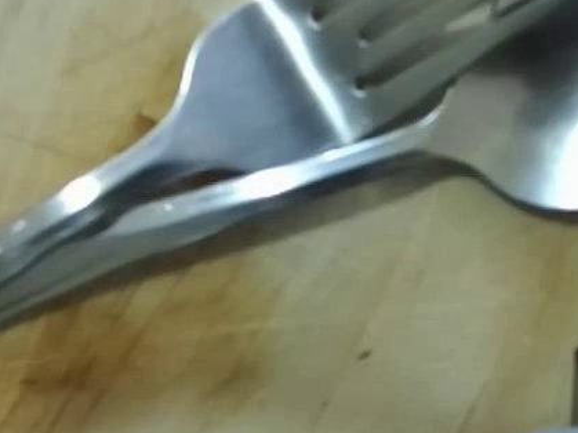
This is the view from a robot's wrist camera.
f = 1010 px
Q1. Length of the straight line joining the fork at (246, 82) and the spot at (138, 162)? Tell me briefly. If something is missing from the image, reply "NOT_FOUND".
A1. Close to 20 mm.

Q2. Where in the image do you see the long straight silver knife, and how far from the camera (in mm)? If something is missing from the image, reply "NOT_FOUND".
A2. NOT_FOUND

